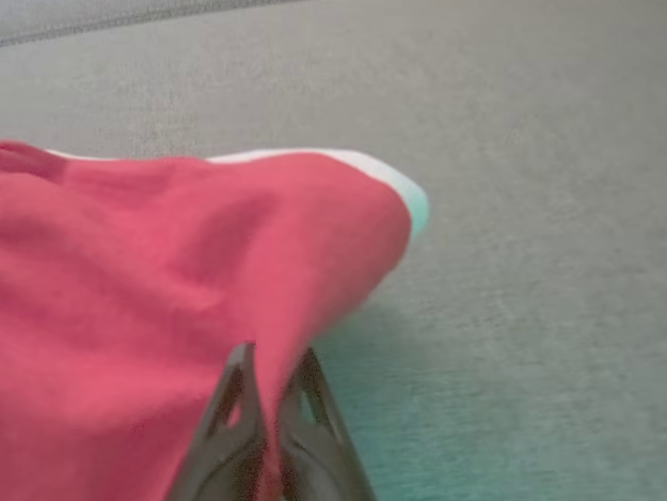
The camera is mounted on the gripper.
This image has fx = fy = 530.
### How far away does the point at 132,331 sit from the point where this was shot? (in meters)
0.102 m.

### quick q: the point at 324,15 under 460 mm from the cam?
Yes.

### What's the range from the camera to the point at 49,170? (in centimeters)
12.2 cm.

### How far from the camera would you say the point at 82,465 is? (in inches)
3.3 in.

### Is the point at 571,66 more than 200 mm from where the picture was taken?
Yes.

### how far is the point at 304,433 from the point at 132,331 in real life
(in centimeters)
4.6 cm.

